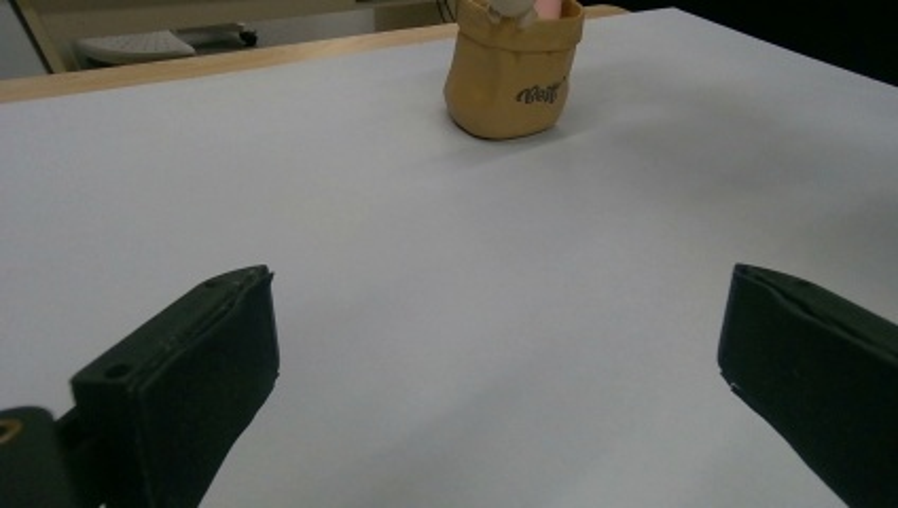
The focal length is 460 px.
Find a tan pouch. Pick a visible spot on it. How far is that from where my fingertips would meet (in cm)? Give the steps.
Where the fingertips would meet: at (488, 284), depth ~ 11.4 cm
Tan pouch: at (513, 73), depth ~ 27.9 cm
Forward = object depth - fingertip depth = 27.9 - 11.4 = 16.5 cm
Right of the fingertips ~ 2.9 cm
Down from the fingertips ~ -11.8 cm
Total distance = sqrt(forward**2 + right**2 + down**2) = sqrt(16.5**2 + 2.9**2 + (-11.8)**2) = 20.5 cm
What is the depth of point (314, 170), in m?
0.27
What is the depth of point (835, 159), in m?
0.34
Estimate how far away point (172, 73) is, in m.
0.39
